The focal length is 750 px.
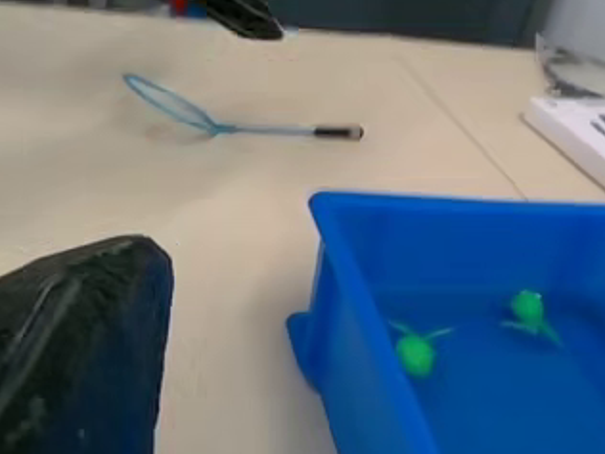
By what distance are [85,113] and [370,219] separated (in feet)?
0.90

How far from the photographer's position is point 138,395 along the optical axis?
0.281 ft

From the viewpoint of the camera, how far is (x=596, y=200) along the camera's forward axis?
0.57 meters

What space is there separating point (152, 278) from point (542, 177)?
0.55 m

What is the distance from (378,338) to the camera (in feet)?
0.89

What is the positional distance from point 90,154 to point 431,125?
285mm

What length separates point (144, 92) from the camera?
0.58m

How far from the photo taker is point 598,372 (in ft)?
1.23

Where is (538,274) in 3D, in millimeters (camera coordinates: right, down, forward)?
(126, 25, 388)

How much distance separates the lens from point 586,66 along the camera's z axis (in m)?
0.80

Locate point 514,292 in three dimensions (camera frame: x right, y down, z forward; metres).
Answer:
(0.113, 0.035, 0.391)

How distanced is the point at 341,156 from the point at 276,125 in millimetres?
59

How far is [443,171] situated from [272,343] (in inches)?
9.92

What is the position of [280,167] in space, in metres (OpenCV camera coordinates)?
(-0.014, -0.041, 0.520)

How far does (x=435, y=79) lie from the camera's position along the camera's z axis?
2.370ft

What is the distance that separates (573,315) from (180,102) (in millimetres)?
327

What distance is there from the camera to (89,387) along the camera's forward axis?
0.230ft

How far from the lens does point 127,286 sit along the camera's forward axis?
0.08m
